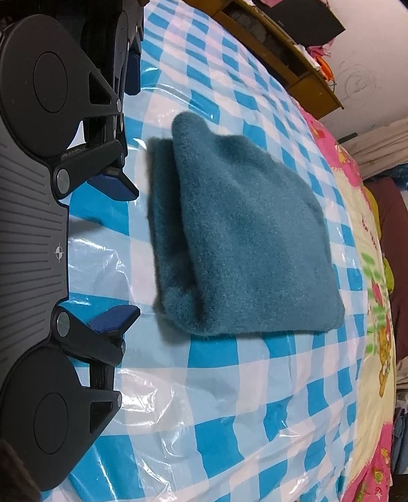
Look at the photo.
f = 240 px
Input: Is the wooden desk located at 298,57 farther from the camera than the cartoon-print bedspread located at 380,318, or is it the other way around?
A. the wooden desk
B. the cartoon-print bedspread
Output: A. the wooden desk
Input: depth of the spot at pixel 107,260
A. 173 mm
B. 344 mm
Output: A. 173 mm
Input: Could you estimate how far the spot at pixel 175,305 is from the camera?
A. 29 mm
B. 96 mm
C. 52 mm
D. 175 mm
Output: D. 175 mm
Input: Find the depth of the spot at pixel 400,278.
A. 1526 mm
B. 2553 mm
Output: A. 1526 mm
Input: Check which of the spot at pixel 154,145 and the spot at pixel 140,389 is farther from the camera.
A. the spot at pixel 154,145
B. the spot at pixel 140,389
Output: A. the spot at pixel 154,145
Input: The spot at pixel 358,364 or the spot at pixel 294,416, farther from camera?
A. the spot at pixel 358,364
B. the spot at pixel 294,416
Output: A. the spot at pixel 358,364
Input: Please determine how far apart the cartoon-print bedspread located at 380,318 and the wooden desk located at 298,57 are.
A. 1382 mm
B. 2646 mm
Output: A. 1382 mm
